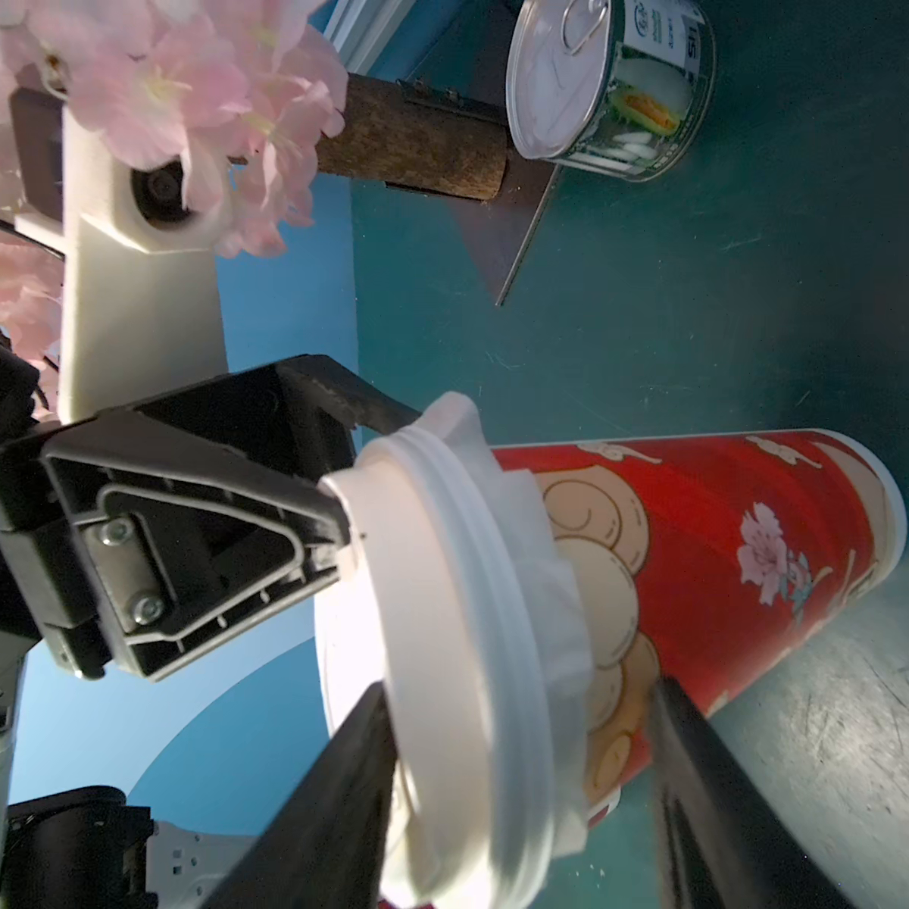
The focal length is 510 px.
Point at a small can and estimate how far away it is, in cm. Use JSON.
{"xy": [609, 73], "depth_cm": 20.1}
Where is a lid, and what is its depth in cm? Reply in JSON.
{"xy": [563, 29], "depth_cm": 22.0}
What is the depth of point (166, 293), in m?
0.16
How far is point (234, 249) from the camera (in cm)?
15.9
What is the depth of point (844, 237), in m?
0.19
